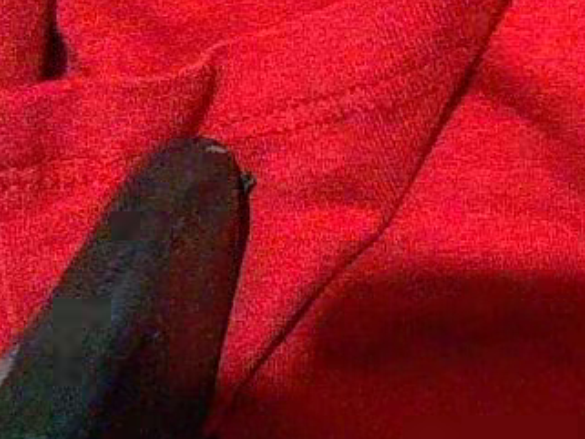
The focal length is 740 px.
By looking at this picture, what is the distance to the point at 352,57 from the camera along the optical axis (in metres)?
0.10

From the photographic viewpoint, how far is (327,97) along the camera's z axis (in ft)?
0.33

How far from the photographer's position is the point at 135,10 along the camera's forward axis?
4.10 inches

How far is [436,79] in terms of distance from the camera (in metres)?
0.10

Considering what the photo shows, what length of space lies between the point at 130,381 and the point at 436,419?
0.05m

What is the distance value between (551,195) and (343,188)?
0.099 ft

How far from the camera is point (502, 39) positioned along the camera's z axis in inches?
3.81

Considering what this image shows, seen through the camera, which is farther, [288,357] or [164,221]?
[288,357]

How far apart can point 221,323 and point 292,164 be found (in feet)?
0.07

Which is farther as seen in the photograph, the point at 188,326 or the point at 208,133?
the point at 208,133

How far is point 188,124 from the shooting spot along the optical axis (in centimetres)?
10.5

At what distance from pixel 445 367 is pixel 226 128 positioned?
44 mm

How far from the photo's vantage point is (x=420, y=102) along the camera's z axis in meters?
0.10

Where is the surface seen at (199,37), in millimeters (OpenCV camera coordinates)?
(-13, -26, 106)

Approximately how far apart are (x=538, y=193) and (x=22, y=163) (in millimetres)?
71

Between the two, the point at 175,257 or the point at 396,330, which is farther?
the point at 396,330

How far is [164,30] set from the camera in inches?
4.13

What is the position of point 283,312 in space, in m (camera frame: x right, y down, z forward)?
(-0.001, 0.012, 0.100)

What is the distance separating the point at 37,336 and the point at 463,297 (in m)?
0.06

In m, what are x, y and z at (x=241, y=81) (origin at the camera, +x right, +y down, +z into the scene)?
(-0.007, -0.020, 0.104)

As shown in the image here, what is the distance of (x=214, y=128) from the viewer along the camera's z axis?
0.11 m
